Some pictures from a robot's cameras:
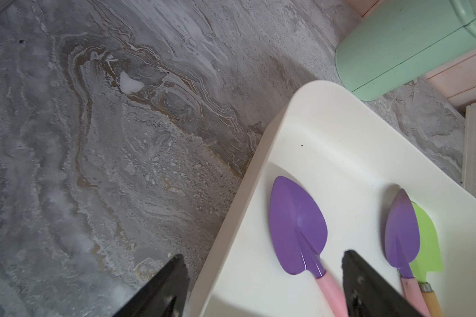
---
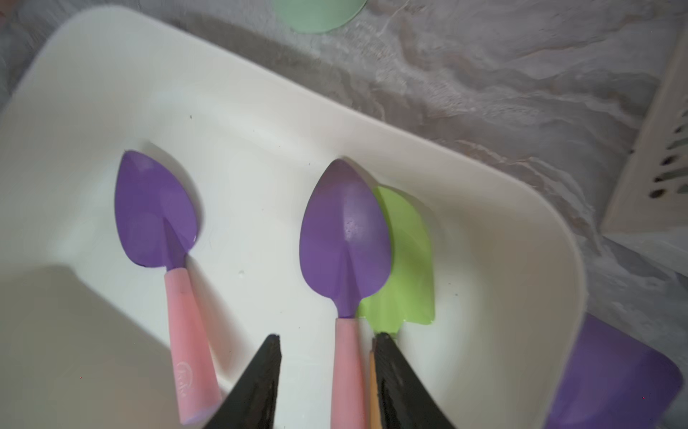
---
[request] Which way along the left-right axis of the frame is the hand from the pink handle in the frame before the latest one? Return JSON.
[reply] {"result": "left"}
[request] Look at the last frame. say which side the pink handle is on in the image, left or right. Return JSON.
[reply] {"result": "left"}
